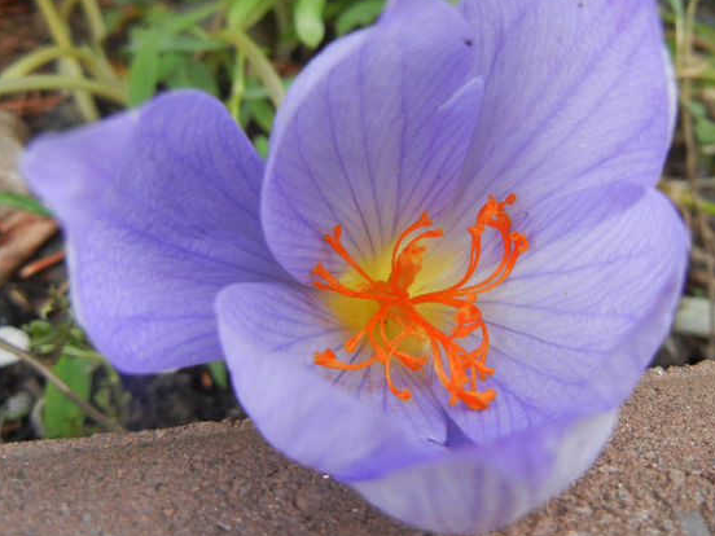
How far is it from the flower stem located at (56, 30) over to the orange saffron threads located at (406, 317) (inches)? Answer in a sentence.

Measured point to point, the flower stem located at (56, 30) and the orange saffron threads located at (406, 317) are 3 in apart.

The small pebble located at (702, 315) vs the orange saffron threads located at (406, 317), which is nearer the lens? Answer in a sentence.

Of the small pebble located at (702, 315) and the orange saffron threads located at (406, 317), the one in front from the camera's view is the orange saffron threads.

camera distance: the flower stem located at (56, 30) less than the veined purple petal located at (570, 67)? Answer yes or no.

No

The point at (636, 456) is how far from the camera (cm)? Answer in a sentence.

Seen from the camera, the point at (636, 456) lies at a depth of 13 cm.

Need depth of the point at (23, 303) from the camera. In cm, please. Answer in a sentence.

Measured from the camera, the point at (23, 303) is 18 cm away.

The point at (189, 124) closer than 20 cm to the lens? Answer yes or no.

Yes

